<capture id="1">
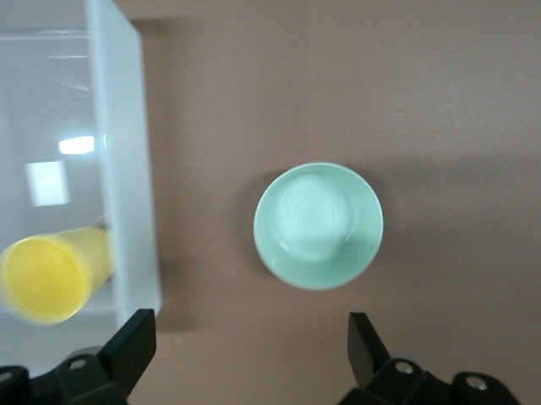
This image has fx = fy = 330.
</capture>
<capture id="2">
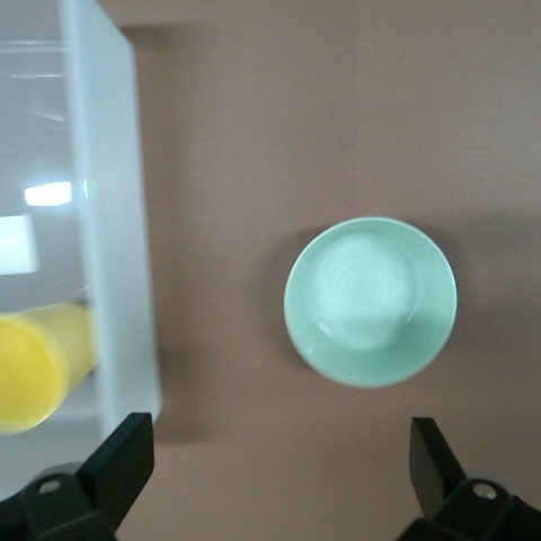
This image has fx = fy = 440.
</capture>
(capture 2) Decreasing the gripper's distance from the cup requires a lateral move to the left.
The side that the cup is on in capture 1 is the left.
